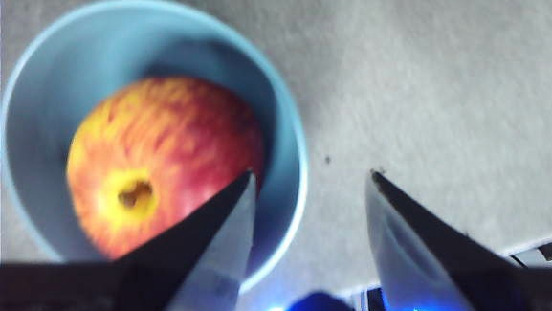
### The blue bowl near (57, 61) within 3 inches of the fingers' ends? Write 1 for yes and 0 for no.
0

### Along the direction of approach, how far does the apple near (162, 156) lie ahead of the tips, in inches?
About 0.6 inches

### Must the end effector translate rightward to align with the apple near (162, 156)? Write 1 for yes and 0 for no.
0

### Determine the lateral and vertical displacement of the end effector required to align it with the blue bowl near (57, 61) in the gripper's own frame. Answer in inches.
Left: 3.9 inches and up: 1.0 inches

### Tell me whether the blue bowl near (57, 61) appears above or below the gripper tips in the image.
Above

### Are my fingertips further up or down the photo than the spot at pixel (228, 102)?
Down

